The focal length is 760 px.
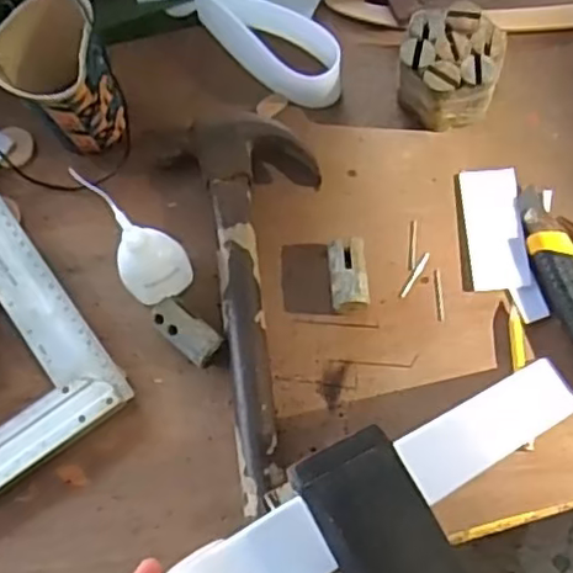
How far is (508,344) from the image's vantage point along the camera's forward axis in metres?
0.500

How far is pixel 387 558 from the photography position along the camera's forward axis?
12.89 inches

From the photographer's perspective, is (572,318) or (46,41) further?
(46,41)

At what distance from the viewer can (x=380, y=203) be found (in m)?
0.547

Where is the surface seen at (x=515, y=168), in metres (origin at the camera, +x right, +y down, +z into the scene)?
(0.166, -0.086, 0.545)

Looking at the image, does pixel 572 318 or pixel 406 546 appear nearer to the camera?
pixel 406 546

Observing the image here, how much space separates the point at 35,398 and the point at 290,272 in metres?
0.191

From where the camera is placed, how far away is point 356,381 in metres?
0.501

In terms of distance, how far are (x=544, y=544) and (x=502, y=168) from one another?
2.685 ft

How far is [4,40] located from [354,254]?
268mm

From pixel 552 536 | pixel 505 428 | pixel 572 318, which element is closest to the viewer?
pixel 505 428

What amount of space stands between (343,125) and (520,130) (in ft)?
0.430

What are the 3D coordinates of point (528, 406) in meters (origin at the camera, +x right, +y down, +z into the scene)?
(0.150, 0.074, 0.457)

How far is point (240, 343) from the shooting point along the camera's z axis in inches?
19.47

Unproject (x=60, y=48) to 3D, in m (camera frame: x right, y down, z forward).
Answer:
(-0.156, -0.164, 0.544)

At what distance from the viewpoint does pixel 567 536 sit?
115.2cm

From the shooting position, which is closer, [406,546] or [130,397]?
[406,546]

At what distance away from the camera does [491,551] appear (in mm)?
1167

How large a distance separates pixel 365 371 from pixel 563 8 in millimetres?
323

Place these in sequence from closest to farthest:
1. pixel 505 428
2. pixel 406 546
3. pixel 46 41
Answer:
pixel 406 546 < pixel 505 428 < pixel 46 41

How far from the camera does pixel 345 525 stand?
326 mm

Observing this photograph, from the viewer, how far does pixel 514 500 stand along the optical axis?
470 mm

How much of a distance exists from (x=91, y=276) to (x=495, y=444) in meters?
0.306
